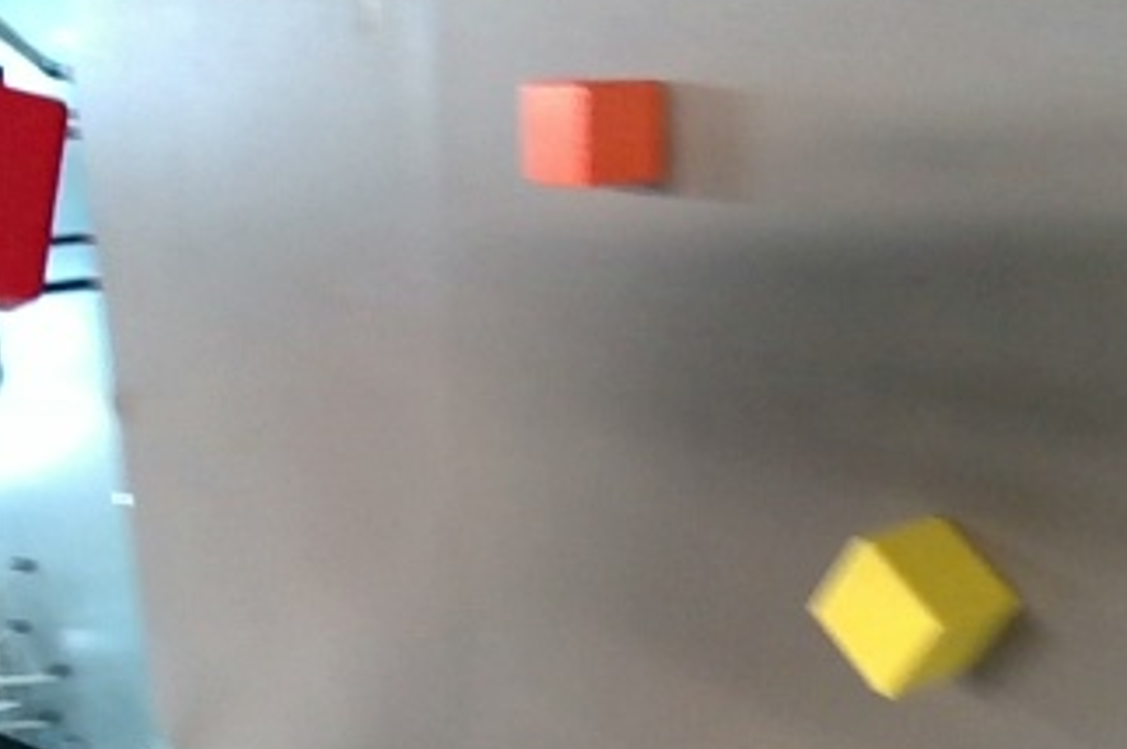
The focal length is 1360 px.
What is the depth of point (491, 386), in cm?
86.9
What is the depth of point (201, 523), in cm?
142.2
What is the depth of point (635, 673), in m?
0.799
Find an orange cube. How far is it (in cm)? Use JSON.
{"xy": [582, 131], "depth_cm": 66.1}
